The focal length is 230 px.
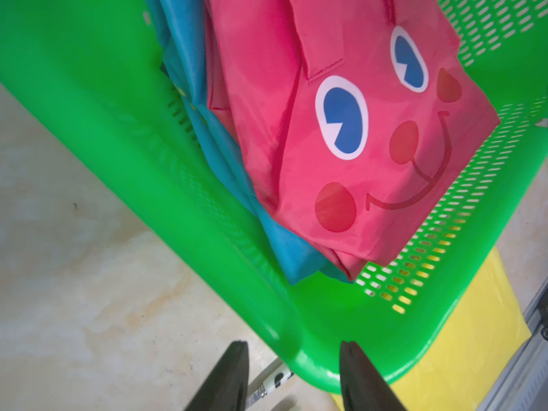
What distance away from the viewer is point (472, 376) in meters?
0.25

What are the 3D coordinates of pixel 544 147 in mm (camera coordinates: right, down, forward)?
(211, -42, 169)

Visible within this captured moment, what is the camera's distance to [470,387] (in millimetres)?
253

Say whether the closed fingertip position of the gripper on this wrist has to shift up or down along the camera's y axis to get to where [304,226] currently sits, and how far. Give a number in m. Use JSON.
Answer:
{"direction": "up", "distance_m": 0.041}

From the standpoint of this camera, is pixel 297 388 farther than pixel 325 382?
Yes

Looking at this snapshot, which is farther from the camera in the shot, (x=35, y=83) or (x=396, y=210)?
(x=396, y=210)

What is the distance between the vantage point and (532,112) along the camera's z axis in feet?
0.65

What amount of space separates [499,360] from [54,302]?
46.6 centimetres

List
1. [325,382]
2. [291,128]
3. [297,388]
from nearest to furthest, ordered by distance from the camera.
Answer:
[325,382], [291,128], [297,388]

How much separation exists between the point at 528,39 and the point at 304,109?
0.814 ft

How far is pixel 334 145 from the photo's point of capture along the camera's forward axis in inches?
6.14

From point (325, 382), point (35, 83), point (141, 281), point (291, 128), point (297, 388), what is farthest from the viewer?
point (297, 388)

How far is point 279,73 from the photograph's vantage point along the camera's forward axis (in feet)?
0.44

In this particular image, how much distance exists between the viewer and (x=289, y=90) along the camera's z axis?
14.0 centimetres

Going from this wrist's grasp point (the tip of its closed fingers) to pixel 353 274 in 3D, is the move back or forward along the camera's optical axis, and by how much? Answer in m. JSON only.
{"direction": "forward", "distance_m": 0.072}

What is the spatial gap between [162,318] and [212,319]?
35 mm

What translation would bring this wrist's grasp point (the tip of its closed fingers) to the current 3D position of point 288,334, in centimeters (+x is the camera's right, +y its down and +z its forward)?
(0.2, 0.1, 0.9)

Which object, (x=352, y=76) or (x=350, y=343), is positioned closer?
(x=350, y=343)

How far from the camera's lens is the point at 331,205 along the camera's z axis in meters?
0.16

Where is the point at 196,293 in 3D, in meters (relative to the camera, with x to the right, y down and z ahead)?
(-0.058, 0.063, 0.175)

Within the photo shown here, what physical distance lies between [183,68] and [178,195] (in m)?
0.08

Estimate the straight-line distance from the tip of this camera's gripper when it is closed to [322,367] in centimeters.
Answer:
2.7

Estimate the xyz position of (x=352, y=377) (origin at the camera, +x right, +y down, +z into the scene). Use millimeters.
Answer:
(25, 52, 70)

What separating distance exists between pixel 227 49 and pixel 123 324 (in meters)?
0.17

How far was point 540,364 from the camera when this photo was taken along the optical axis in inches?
13.44

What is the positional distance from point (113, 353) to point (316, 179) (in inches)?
6.89

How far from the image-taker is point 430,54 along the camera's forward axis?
200mm
